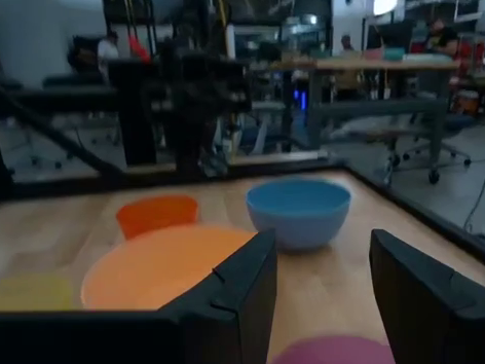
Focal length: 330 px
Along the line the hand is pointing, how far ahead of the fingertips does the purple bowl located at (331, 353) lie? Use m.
about 0.132 m

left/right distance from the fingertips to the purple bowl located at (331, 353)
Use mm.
right 29 mm

